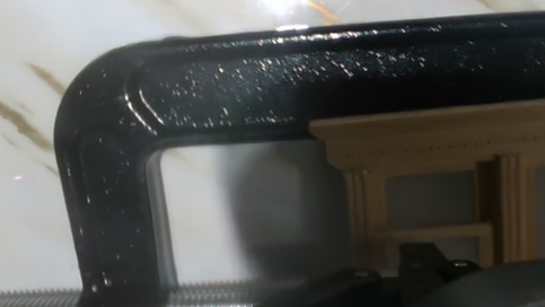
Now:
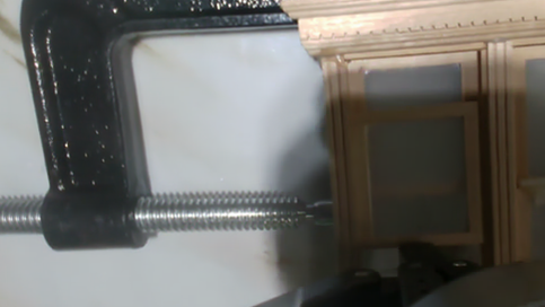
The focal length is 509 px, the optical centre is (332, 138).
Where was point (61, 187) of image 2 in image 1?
[95, 288]
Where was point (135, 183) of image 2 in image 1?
[165, 279]
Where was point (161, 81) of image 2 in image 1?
[189, 183]
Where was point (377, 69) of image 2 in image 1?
[397, 175]
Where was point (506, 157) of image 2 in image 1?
[518, 256]
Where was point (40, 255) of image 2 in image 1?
out of view
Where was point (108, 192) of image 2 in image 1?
[142, 293]
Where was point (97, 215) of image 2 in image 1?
out of view
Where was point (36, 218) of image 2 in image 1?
out of view
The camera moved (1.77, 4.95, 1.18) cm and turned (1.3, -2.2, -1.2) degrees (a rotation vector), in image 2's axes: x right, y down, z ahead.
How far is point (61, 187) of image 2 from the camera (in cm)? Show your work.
In image 1: (95, 288)
Lens distortion: small
Corrected for the turn = (95, 288) rotated by (-1.3, 2.2, 1.2) degrees = (114, 293)
Shift in y = 293 − 187 = 106 px
Pixels from centre = 293 − 138 = 155 px
Depth = (focal length × move down − pixels from centre × move ahead) / shift = (509 × 4.95 − 155 × 1.18) / 106 = (2519.55 − 182.9) / 106 = 2336.65 / 106 = 22.0 cm
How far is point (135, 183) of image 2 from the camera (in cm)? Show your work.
In image 1: (165, 279)
Lens distortion: small
Corrected for the turn = (165, 279) rotated by (-1.3, 2.2, 1.2) degrees = (182, 286)
Shift in y = 286 − 183 = 103 px
Pixels from centre = 286 − 138 = 148 px
Depth = (focal length × move down − pixels from centre × move ahead) / shift = (509 × 4.95 − 148 × 1.18) / 103 = (2519.55 − 174.64) / 103 = 2344.91 / 103 = 22.8 cm
